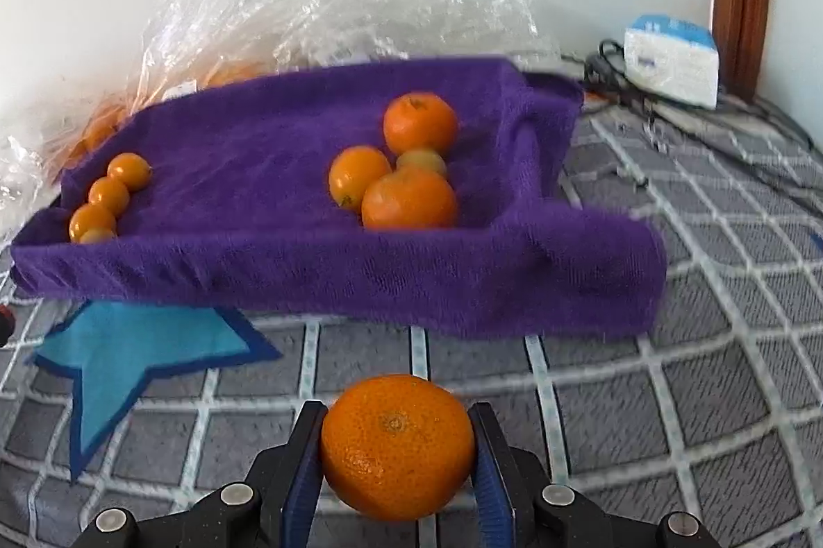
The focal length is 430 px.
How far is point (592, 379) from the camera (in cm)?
13.7
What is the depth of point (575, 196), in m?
0.199
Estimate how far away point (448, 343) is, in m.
0.158
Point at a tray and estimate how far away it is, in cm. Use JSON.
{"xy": [264, 180], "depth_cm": 24.5}
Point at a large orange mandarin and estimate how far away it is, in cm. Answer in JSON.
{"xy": [398, 447], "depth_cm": 9.4}
